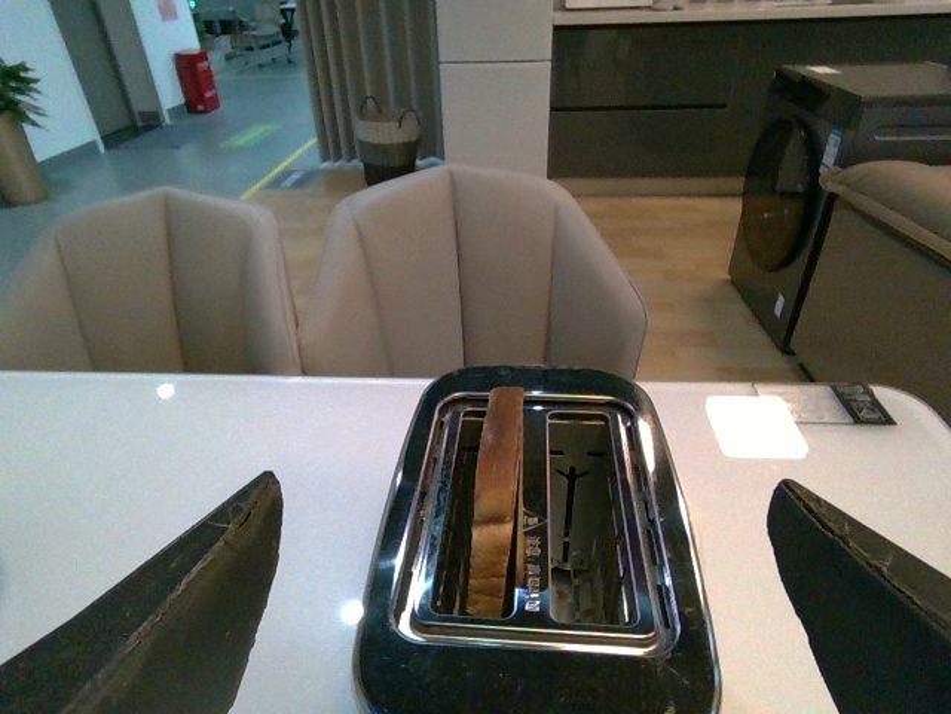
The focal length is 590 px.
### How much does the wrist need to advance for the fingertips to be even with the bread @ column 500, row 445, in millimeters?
Close to 159 mm.

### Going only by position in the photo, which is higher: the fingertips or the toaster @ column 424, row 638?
The fingertips are higher in the photo.

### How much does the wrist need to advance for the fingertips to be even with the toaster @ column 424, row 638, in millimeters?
Close to 80 mm.

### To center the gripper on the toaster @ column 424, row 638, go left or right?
Left, no doubt.

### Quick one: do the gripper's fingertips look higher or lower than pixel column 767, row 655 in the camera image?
In the camera image, the gripper's fingertips appear higher than pixel column 767, row 655.

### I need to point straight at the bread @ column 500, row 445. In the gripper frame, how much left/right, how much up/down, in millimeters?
It's 4 mm right and 113 mm down.

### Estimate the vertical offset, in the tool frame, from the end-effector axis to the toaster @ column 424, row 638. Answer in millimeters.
Shift 153 mm down.

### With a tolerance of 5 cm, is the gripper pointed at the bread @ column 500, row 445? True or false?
False.

